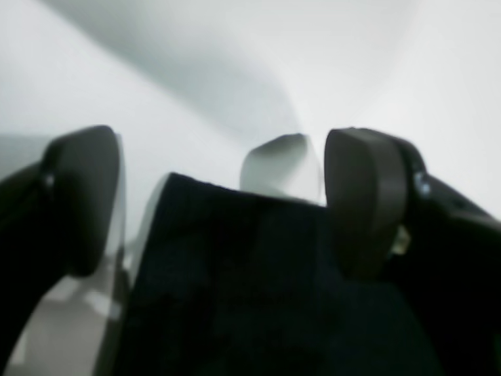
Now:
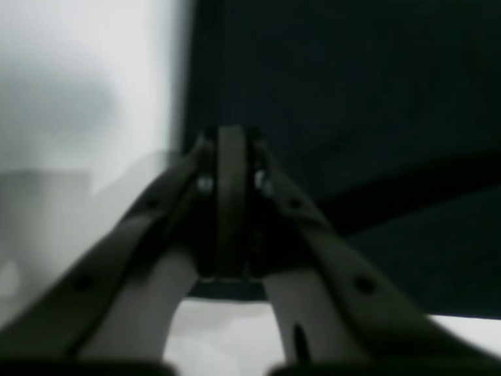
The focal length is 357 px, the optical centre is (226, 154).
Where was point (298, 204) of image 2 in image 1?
on the gripper
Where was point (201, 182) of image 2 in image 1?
on the gripper
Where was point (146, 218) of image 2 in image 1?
on the gripper
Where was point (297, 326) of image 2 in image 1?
on the gripper
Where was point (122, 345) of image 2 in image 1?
on the gripper
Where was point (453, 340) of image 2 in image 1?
on the gripper
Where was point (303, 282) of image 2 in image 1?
on the gripper
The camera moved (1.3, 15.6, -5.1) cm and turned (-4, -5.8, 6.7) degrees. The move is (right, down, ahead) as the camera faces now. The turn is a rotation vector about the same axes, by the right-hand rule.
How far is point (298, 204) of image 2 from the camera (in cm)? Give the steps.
In image 1: it moves with the camera, so can't triangulate
Depth by eye ≈ 8.8 cm
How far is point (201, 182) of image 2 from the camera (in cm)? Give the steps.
In image 1: it moves with the camera, so can't triangulate
Depth by eye ≈ 9.6 cm
